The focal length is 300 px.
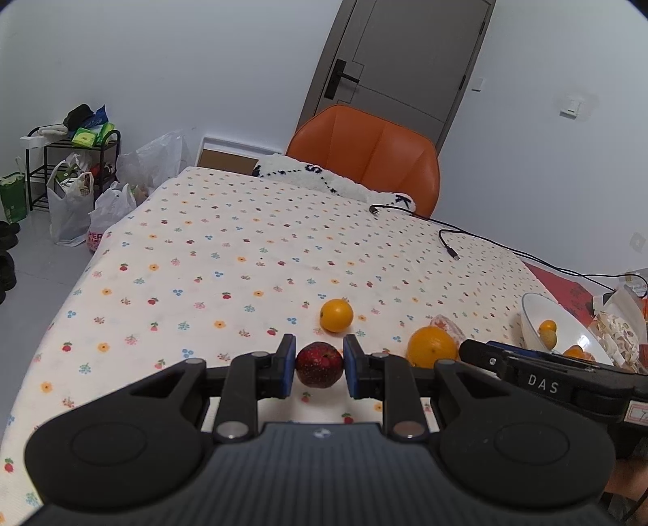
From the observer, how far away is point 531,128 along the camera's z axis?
1.009 metres

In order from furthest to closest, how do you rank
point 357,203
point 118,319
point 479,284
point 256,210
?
1. point 357,203
2. point 479,284
3. point 256,210
4. point 118,319

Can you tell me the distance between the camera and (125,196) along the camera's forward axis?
1.047m

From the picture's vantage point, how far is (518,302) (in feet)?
1.307

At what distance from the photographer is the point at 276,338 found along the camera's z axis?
20.2 cm

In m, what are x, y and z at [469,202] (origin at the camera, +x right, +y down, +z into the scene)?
(0.759, -0.352, 1.406)

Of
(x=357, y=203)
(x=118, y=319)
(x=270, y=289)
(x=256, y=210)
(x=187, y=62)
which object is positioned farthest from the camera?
(x=187, y=62)

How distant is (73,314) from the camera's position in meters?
0.147

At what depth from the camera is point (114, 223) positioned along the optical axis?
1.067m

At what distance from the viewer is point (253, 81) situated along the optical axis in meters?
1.316

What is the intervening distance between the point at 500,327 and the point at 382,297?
0.542 feet

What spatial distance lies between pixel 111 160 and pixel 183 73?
0.614 metres

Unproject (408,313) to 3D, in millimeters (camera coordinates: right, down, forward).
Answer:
(82, 41, 278)

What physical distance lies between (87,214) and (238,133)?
0.909 metres

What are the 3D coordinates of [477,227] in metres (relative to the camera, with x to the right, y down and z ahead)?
(0.757, -0.211, 1.327)

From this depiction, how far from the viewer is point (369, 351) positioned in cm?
22.0

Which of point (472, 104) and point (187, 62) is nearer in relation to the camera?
point (187, 62)

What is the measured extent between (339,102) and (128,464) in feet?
5.588

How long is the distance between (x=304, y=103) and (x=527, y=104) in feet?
3.746

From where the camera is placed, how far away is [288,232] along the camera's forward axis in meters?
0.334

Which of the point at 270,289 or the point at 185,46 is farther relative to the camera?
the point at 185,46

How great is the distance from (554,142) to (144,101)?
1.995 meters

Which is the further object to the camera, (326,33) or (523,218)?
(326,33)
